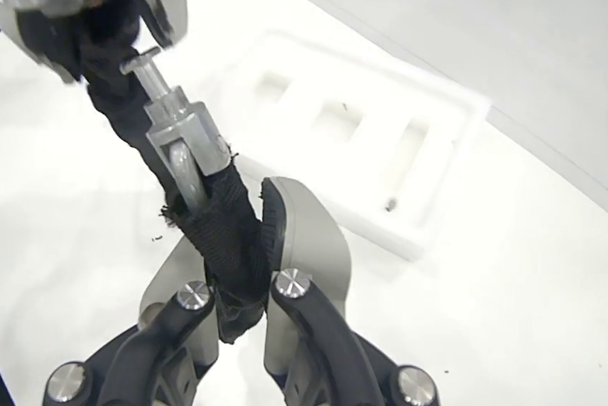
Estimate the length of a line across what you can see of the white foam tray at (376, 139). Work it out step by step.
True span ≈ 29.8 cm
Edge pixels: (219, 73), (452, 180)
Span in the image = √((452 - 219)² + (180 - 73)²) = 256 px
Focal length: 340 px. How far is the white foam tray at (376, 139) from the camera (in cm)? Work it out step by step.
Depth = focal length · true span / span in the image = 340 · 29.8 / 256 = 39.6 cm
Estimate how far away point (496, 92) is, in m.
1.112
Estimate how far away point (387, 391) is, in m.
0.068
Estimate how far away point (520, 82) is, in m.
1.123
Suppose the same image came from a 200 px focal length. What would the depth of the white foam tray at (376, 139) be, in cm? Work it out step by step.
Depth = focal length · true span / span in the image = 200 · 29.8 / 256 = 23.3 cm
